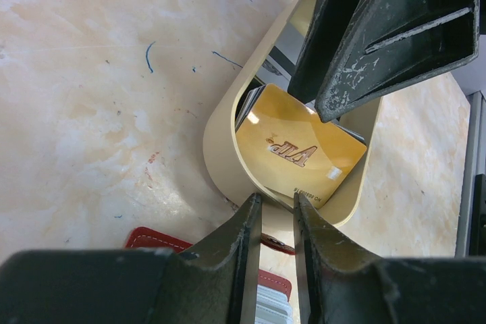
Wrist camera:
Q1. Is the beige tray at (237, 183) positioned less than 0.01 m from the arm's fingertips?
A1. No.

